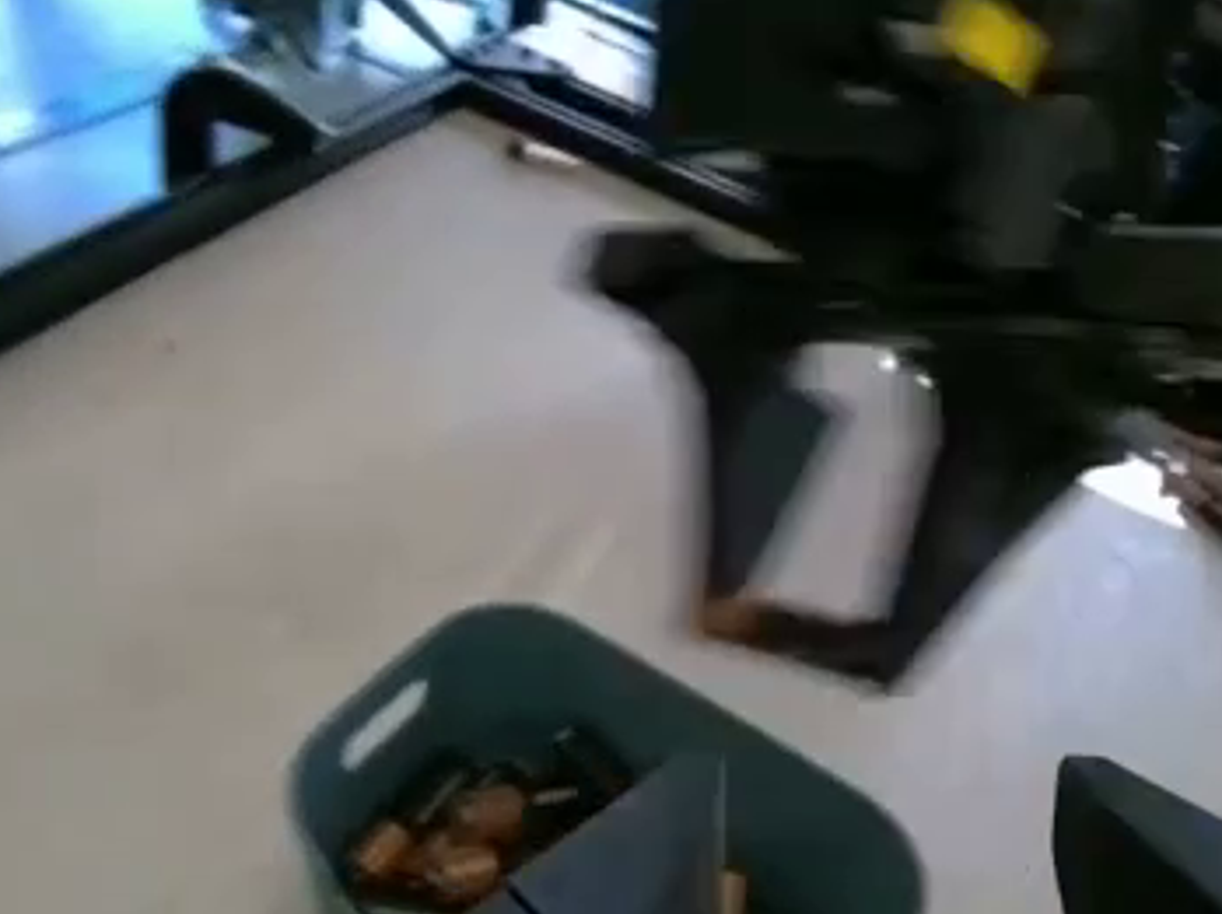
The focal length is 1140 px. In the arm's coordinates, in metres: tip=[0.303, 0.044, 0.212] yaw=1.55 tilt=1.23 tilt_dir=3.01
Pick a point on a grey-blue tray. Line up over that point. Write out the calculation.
Grey-blue tray: at (824, 852)
Going straight down, the gripper lands: below the image
Offset right in the image: about 0.060 m
Offset up in the image: about 0.130 m
Image right, in the arm's axes = (cos(yaw), sin(yaw)) = (cos(1.55), sin(1.55)) = (0.021, 1.000)
Image up, in the arm's axes = (-sin(yaw), cos(yaw)) = (-1.000, 0.021)
Move = offset right * image right + offset up * image up = 0.060 * (0.021, 1.000) + 0.130 * (-1.000, 0.021) = (-0.129, 0.063) m
Goal = tip + move = (0.303, 0.044) + (-0.129, 0.063) = (0.174, 0.107) m
Length of the move = sqrt((-0.129)^2 + 0.063^2) = 0.144 m
Already lined up (within 0.02 m)? 0.144 >= 0.02, so no
